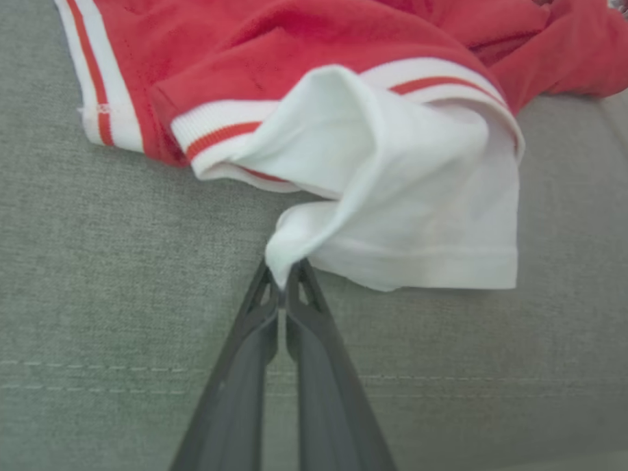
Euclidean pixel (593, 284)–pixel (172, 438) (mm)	208
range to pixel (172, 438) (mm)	96
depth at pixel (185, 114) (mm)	100
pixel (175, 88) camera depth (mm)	100
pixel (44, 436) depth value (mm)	83
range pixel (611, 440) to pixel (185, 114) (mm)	233
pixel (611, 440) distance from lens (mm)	156
